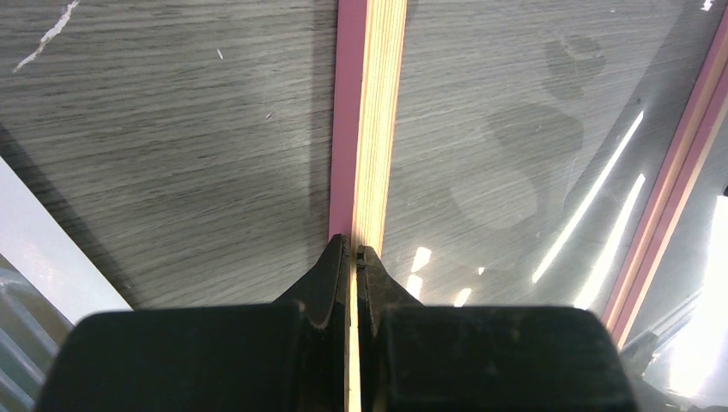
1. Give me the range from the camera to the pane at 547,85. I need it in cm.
20.1
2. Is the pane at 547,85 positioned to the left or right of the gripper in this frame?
right
